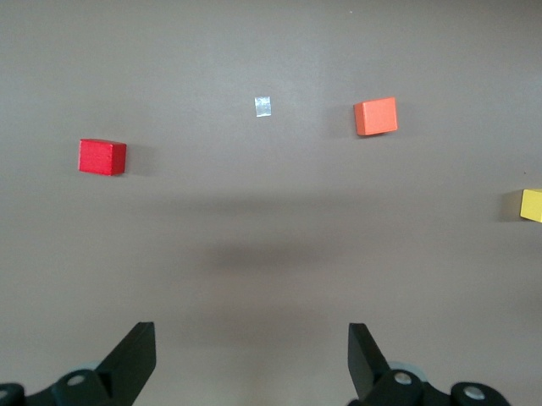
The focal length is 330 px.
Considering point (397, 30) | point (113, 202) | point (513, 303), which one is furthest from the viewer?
point (513, 303)

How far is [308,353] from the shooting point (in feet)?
2.072

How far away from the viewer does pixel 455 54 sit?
1.722 feet

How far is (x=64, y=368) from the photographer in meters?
0.627

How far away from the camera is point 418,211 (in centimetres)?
57.7

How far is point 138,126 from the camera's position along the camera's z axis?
0.539 metres

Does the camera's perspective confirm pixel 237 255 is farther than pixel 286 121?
Yes

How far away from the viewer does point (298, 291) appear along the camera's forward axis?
1.981 ft

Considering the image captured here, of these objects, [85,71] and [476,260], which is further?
[476,260]

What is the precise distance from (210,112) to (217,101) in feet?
0.072

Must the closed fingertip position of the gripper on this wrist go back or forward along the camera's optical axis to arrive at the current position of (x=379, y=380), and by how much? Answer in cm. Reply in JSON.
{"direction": "back", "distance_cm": 5.3}

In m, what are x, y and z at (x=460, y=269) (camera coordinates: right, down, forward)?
(0.345, 0.116, 0.602)

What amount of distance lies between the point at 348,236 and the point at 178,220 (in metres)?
0.301

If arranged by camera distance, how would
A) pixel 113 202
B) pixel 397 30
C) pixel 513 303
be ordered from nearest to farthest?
1. pixel 397 30
2. pixel 113 202
3. pixel 513 303

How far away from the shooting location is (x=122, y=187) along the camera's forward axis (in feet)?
1.833

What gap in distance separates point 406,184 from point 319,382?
1.373 ft

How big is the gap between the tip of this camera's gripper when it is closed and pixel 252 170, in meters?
0.413

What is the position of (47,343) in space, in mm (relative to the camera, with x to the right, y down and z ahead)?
(-427, 260, 615)

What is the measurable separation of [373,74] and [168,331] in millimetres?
583

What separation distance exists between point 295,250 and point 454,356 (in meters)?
0.387

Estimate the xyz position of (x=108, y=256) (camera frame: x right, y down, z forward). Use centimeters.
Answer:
(-29.4, 8.9, 58.3)

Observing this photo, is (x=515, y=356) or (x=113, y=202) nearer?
(x=113, y=202)

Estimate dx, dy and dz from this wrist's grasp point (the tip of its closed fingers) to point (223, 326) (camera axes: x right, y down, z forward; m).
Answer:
(-0.085, 0.164, 0.452)

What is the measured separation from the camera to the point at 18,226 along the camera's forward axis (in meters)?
0.568

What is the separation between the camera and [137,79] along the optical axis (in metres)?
0.524

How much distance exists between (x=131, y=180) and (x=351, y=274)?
1.384 ft

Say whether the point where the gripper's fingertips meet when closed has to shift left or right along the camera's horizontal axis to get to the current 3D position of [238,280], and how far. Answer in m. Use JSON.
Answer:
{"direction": "left", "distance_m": 0.054}
